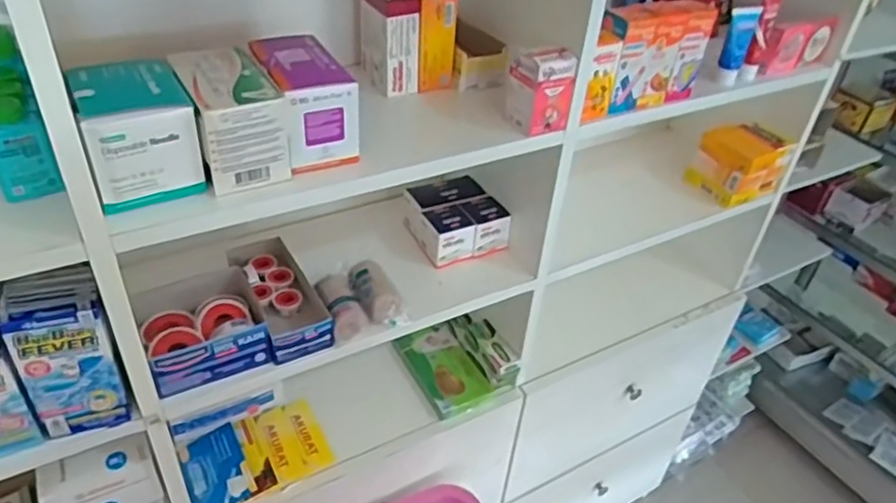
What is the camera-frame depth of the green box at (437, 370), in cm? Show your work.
Edges: (417, 331), (469, 408)
Actual span parallel to the image plane ≈ 14.3 cm
Apparent span = √((469 - 417)² + (408 - 331)²) = 93 px
Focal length ≈ 660 px
Depth = focal length · actual span / apparent span = 660 · 14.3 / 93 = 101.5 cm
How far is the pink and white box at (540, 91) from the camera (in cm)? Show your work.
Edges: (541, 47), (541, 134)
Actual span parallel to the image plane ≈ 9.5 cm
Apparent span = 134 - 47 = 87 px
Depth = focal length · actual span / apparent span = 660 · 9.5 / 87 = 72.1 cm
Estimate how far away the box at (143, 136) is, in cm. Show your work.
Edges: (122, 61), (155, 203)
Actual span parallel to the image plane ≈ 12.6 cm
Apparent span = √((155 - 122)² + (203 - 61)²) = 146 px
Depth = focal length · actual span / apparent span = 660 · 12.6 / 146 = 57.0 cm
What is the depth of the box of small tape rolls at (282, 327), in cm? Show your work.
Edges: (257, 242), (309, 354)
Actual span parallel to the image plane ≈ 14.7 cm
Apparent span = √((309 - 257)² + (354 - 242)²) = 123 px
Depth = focal length · actual span / apparent span = 660 · 14.7 / 123 = 78.9 cm
